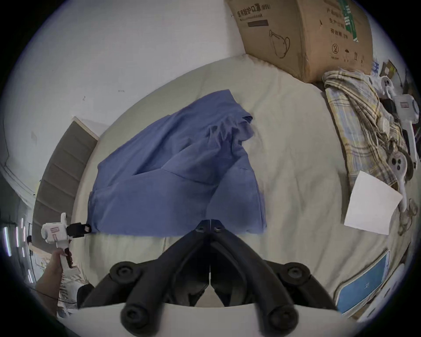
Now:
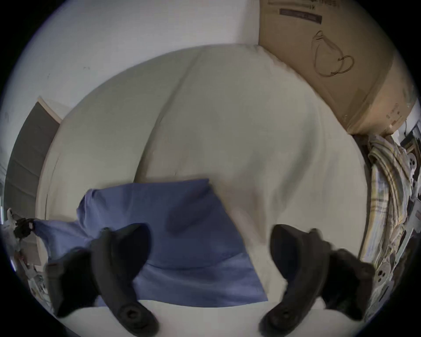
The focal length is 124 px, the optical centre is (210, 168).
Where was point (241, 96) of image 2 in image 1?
[234, 84]
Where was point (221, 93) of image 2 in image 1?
[224, 86]
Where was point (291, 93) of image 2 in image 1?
[261, 75]
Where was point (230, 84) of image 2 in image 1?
[228, 81]
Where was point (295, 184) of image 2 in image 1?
[261, 103]
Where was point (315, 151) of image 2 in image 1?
[273, 92]
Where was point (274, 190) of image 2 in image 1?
[251, 106]
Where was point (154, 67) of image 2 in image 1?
[181, 84]
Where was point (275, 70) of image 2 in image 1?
[253, 68]
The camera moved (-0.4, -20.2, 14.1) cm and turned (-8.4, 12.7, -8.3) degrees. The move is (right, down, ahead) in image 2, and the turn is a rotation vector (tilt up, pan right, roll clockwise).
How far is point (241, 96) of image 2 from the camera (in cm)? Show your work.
Same point in image 1: (234, 84)
Lens distortion: too large to triangulate
Depth by eye ≈ 18.2 cm
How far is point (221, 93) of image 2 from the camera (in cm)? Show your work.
Same point in image 1: (224, 86)
Lens distortion: too large to triangulate
Depth by eye ≈ 18.9 cm
